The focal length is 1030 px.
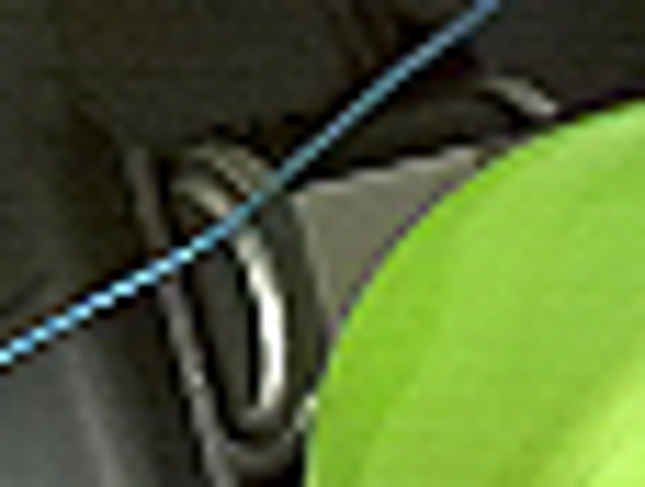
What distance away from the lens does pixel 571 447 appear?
10.6cm

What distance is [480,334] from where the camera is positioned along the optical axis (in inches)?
4.81

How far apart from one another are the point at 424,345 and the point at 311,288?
0.815 feet

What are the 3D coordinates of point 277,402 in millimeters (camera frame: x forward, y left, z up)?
(394, 18, -59)

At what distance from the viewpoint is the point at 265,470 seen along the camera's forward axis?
1.397 feet

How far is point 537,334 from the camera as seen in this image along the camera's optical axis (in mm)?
115

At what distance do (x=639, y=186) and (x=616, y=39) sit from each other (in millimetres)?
574

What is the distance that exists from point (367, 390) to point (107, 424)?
307 millimetres

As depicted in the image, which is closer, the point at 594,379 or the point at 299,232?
the point at 594,379

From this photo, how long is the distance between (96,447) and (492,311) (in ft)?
1.073

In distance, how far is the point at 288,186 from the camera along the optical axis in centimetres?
38.8

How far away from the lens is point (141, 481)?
16.74 inches

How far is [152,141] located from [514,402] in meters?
0.399

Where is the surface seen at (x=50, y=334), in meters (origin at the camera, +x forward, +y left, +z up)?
(0.413, 0.111, -0.037)

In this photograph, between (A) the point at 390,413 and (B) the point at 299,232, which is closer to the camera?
(A) the point at 390,413

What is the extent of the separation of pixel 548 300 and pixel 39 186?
0.343m

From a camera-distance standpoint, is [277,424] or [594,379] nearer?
[594,379]

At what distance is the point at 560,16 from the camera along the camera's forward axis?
2.096 ft

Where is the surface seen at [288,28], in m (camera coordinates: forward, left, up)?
(0.565, 0.019, 0.119)

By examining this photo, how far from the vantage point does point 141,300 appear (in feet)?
1.352

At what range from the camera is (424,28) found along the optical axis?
577mm
